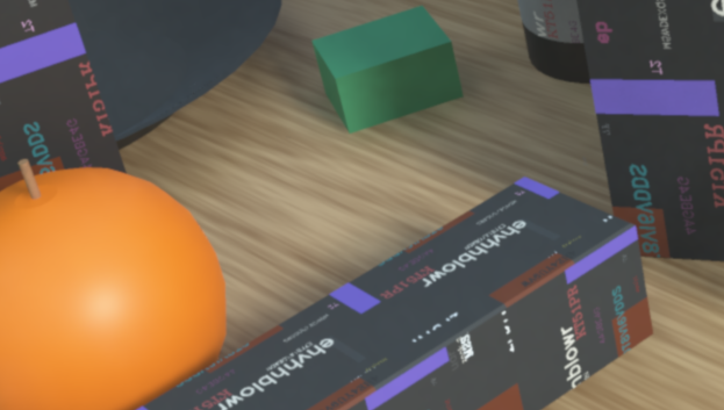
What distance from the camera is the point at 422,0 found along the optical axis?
0.647 m

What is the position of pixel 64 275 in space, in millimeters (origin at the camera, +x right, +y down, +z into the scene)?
(-71, 17, 407)

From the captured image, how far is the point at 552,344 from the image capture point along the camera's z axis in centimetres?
41.7

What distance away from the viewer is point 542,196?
1.448ft

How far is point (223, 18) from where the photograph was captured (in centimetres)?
64.4

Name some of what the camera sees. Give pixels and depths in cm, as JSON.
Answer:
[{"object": "block", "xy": [387, 69], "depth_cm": 56.2}]

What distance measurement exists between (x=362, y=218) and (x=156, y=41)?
0.174m

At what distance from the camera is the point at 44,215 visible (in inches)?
16.44

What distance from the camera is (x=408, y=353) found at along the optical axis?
0.396 m

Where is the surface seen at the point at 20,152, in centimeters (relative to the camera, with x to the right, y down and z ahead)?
(-9.2, -1.4, 46.3)

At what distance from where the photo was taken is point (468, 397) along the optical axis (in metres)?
0.406

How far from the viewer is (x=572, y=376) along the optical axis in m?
0.425
